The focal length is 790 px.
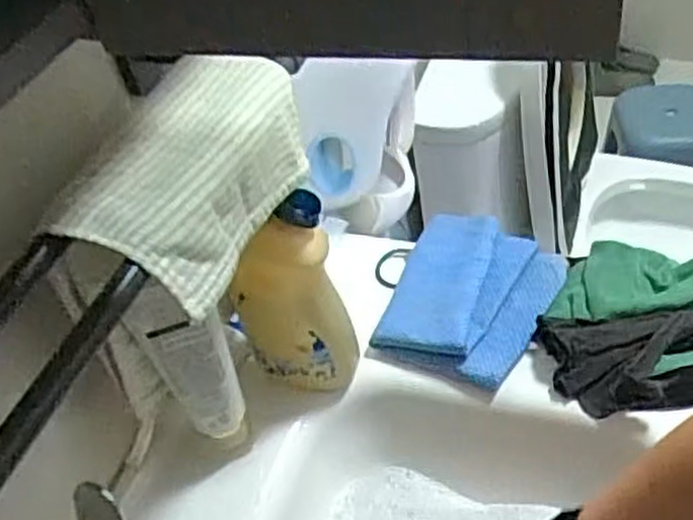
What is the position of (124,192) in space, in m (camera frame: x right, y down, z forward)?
(-0.113, -0.034, 0.436)

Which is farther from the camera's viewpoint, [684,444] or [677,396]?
[677,396]

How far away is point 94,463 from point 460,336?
27.6 centimetres

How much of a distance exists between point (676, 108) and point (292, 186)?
118.4 cm

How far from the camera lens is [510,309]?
0.647m

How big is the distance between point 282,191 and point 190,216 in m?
0.092

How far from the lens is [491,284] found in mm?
660

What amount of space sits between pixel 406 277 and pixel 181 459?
23.8cm

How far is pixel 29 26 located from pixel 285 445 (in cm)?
37.6

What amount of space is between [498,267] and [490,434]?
14.4 centimetres

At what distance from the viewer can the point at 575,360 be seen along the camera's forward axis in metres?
0.599

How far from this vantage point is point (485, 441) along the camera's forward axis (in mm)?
622

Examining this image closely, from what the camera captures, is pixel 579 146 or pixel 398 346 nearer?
pixel 398 346

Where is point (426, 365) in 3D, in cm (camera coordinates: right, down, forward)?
(6.4, 8.5, 62.9)

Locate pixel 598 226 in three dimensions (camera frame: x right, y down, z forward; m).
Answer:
(0.438, -0.059, 1.336)

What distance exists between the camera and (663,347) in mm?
583

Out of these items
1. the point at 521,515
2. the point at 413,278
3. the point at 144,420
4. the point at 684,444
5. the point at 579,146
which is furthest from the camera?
the point at 579,146

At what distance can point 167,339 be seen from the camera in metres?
0.531

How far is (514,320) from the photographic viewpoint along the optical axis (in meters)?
0.641

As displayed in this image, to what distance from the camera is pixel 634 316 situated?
0.609m

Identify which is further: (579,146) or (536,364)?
(579,146)

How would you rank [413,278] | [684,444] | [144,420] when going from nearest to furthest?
1. [684,444]
2. [144,420]
3. [413,278]

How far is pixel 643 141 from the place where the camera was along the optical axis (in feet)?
4.929
